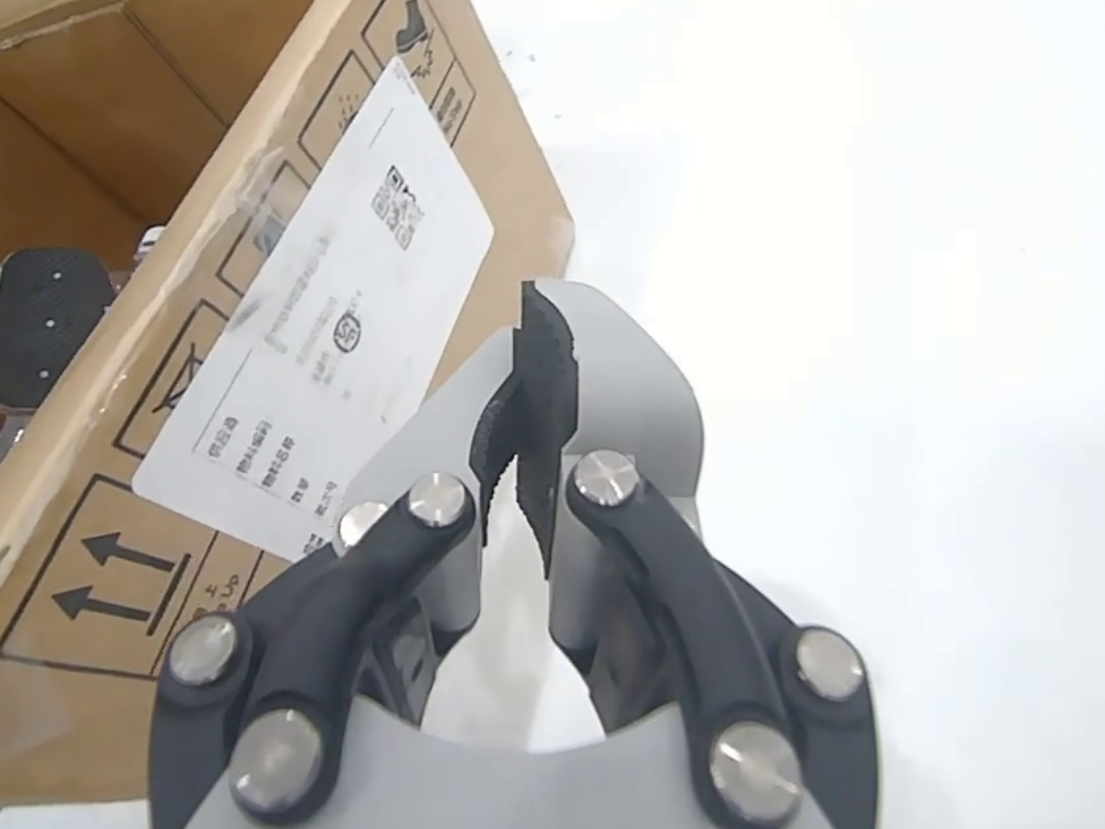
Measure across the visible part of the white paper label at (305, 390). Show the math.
Physical span ≈ 12.7 cm
Opposite edges: (220, 530), (453, 153)
Span in the image = √((453 - 220)² + (530 - 153)²) = 443 px
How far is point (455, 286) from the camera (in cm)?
21.2
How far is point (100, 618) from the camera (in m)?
0.118
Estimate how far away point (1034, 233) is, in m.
0.225
